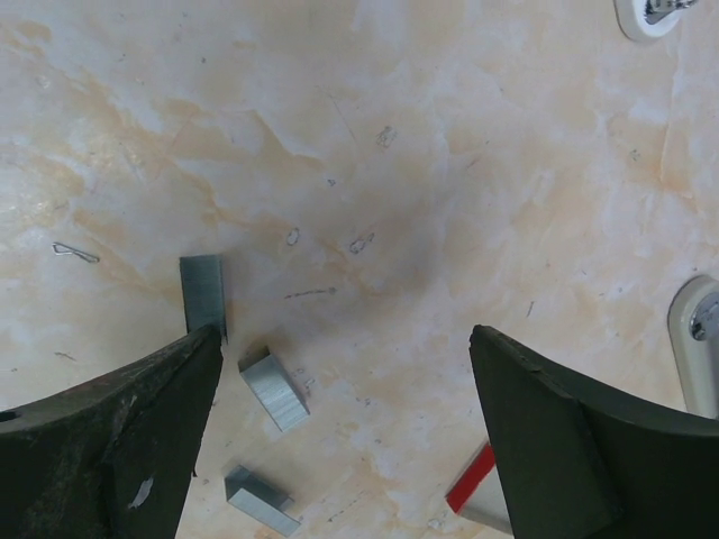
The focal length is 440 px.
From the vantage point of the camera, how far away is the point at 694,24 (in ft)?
0.609

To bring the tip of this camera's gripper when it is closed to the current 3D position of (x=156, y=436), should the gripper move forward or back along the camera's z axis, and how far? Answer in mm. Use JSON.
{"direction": "back", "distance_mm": 52}

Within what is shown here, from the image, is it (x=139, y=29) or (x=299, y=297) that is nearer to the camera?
(x=139, y=29)

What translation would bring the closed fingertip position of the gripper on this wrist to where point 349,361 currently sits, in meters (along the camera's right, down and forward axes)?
(0.000, 0.014, 0.025)

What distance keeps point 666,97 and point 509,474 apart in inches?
7.10

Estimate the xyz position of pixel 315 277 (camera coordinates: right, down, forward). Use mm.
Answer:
(-16, 2, 158)

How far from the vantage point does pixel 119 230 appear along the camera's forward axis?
0.430 feet

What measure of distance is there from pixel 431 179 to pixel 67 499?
5.46 inches

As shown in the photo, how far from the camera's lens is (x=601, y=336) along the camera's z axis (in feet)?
0.736

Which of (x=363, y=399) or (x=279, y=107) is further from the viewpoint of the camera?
(x=363, y=399)

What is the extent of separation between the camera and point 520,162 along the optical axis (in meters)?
0.175

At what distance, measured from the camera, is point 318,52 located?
0.136 m

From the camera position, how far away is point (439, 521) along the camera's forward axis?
0.729ft

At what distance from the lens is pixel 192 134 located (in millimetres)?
130

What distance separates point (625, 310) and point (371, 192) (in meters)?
0.157

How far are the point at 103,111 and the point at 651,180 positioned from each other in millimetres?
224

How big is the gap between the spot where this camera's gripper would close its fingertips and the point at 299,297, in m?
0.023

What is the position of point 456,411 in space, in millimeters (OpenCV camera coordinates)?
(45, 64, 203)

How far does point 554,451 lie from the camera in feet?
0.289

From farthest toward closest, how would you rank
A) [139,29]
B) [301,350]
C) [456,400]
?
[456,400] → [301,350] → [139,29]

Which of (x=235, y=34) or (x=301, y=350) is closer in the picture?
(x=235, y=34)

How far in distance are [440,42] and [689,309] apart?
197 millimetres

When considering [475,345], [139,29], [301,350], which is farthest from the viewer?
[301,350]

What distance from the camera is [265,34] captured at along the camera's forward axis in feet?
0.425

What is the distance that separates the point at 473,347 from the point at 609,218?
108 mm

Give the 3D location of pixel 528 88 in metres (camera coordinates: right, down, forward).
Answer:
(0.064, -0.070, 0.166)

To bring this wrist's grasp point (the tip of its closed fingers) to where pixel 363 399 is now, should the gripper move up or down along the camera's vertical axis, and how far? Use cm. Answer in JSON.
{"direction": "down", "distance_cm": 3.2}
